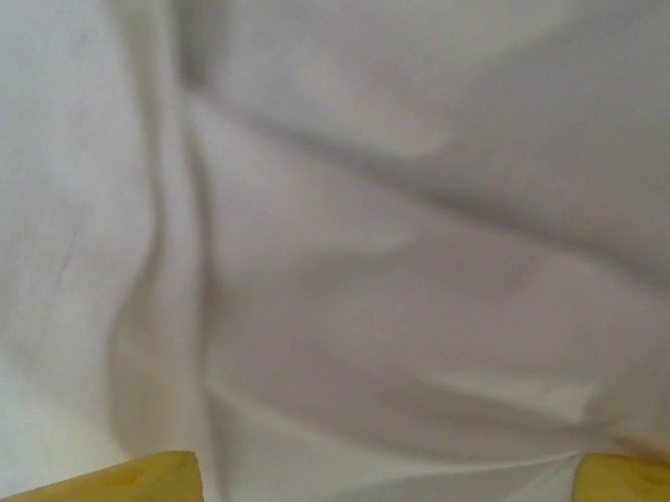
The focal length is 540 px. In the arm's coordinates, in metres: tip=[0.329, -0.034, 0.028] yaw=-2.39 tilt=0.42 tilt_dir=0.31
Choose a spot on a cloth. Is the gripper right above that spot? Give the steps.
Cloth: at (394, 228)
Going straight down, the gripper lands at: (415, 438)
Error right in the image ≈ -0.004 m
Error up in the image ≈ 0.041 m
Image right, in the arm's axes = (cos(yaw), sin(yaw)) = (cos(-2.39), sin(-2.39)) = (-0.731, -0.683)
Image up, in the arm's axes = (-sin(yaw), cos(yaw)) = (0.683, -0.731)
Move = error right · image right + error up · image up = -0.004 · (-0.731, -0.683) + 0.041 · (0.683, -0.731) = (0.031, -0.027) m
New position = tip + move = (0.329, -0.034) + (0.031, -0.027) = (0.360, -0.061) m
Distance to move = √(0.031² + (-0.027)²) = 0.041 m
Lined up (within 0.02 m)? 0.041 ≥ 0.02, so no
